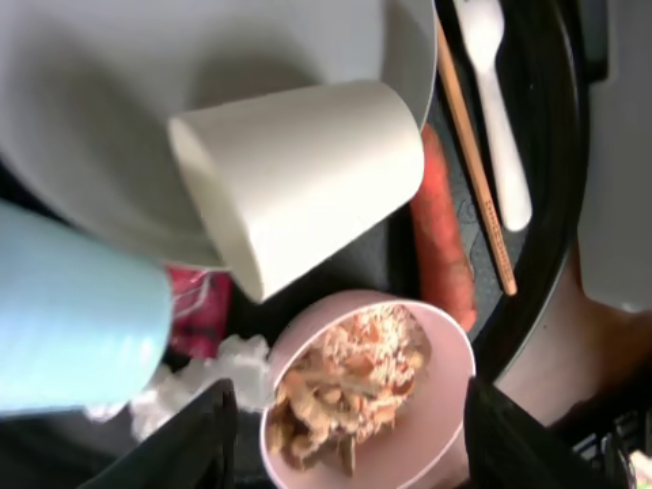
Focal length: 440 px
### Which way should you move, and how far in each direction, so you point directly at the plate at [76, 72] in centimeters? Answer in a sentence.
That's 10.6 cm to the left and 5.8 cm up.

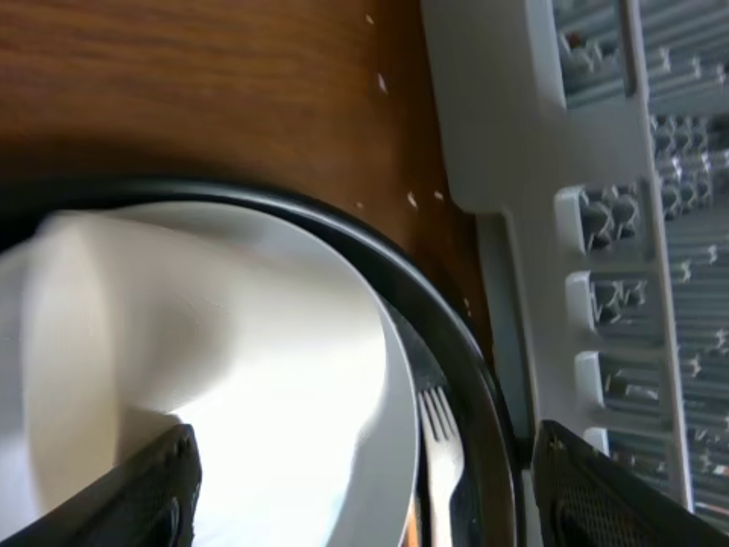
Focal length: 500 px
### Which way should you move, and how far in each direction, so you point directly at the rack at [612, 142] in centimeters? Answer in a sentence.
That's 10.8 cm to the right and 3.0 cm up.

